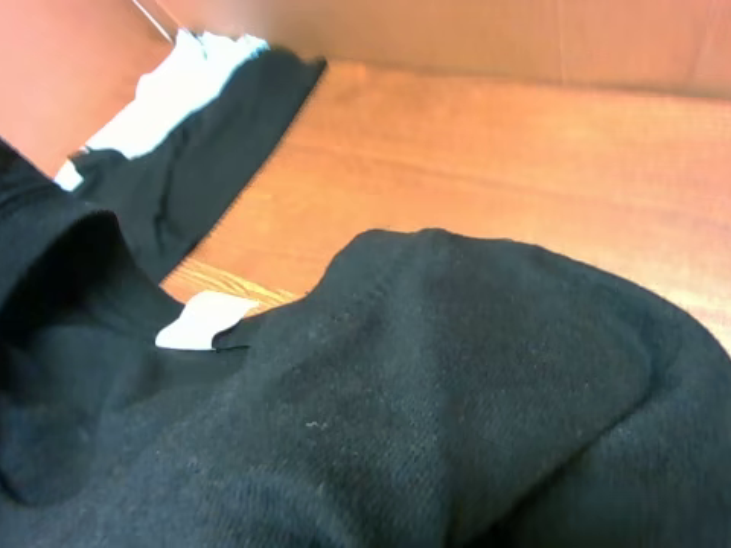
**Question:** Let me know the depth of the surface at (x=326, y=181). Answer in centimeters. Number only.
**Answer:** 66.6

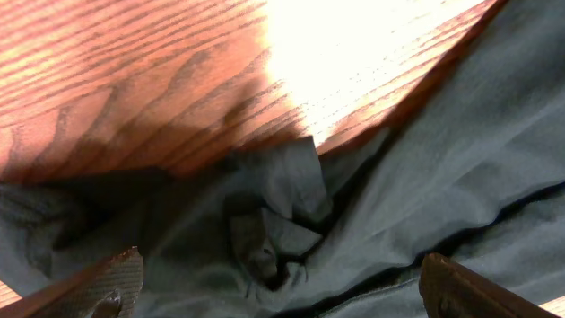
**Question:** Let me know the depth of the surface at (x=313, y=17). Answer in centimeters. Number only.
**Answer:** 15.2

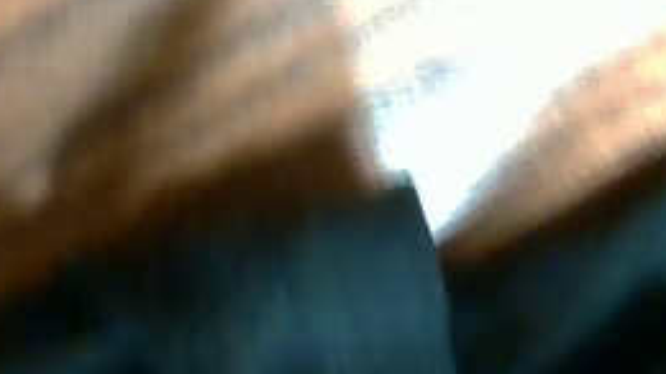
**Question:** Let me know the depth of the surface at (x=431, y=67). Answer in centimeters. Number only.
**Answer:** 11.7

